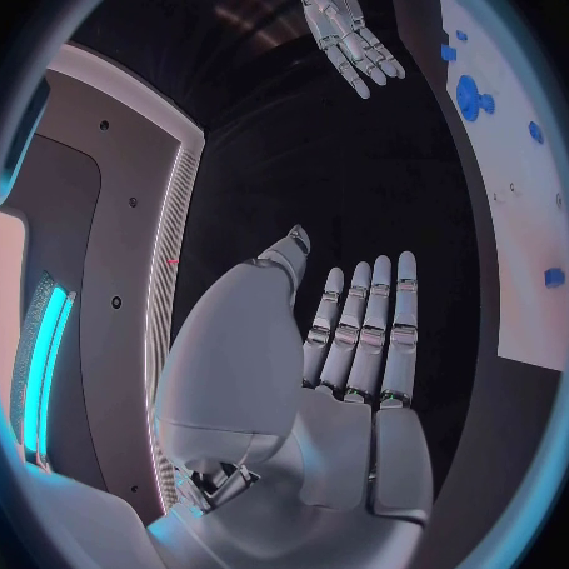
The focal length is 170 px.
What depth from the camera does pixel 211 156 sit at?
3.877ft

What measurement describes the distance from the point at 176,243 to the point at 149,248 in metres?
0.235

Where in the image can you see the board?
[528,224]

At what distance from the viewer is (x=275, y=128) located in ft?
2.835

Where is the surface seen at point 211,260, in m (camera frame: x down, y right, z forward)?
(-0.115, -0.435, 0.955)

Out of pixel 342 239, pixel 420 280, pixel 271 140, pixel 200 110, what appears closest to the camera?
pixel 420 280

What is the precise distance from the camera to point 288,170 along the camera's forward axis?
0.771 m

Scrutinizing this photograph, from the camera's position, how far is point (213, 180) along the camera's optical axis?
3.607 ft

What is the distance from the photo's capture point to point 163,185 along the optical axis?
1.131 meters

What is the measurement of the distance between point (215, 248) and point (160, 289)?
0.580 m

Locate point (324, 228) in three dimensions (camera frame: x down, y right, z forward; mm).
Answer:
(-180, 159, 649)

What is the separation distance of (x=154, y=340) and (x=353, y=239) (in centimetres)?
140.4

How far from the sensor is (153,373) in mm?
979

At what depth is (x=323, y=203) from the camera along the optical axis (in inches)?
26.06

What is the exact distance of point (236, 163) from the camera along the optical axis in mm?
987

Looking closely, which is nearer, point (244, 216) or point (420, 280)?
point (420, 280)

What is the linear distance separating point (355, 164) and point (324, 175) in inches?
5.61

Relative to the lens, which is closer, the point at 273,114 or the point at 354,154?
the point at 354,154
